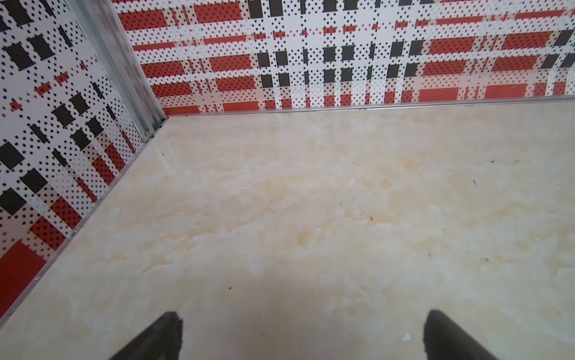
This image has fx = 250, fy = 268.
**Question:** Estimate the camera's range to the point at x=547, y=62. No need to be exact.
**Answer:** About 15in

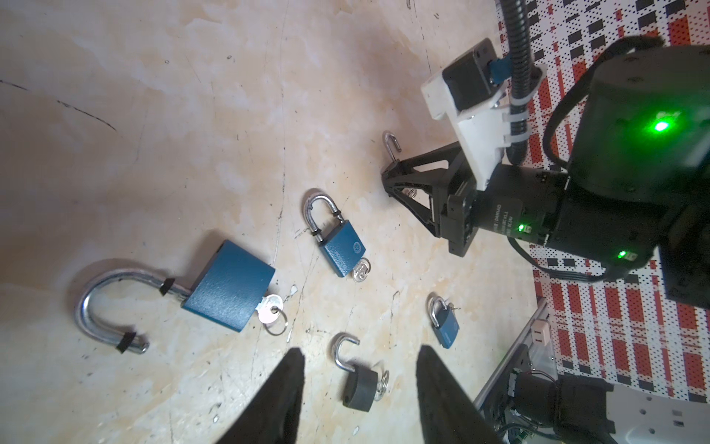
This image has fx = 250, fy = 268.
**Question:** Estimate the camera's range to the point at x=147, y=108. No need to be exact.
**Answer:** About 6in

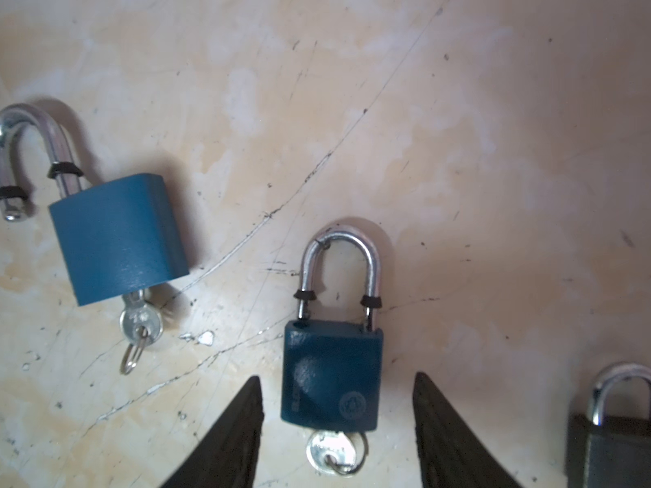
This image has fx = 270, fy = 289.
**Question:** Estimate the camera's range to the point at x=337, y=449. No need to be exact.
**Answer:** About 4in

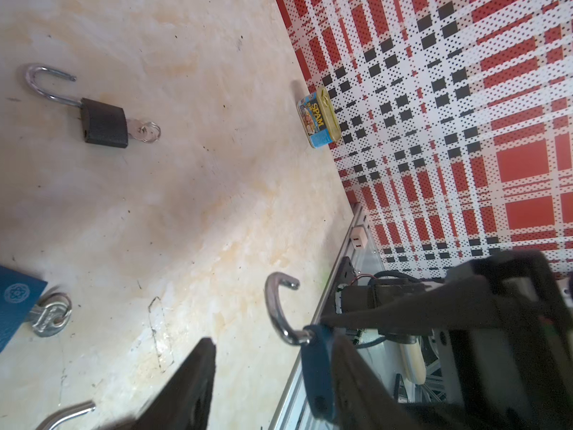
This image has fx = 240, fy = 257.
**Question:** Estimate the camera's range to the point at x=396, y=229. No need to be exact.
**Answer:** About 27in

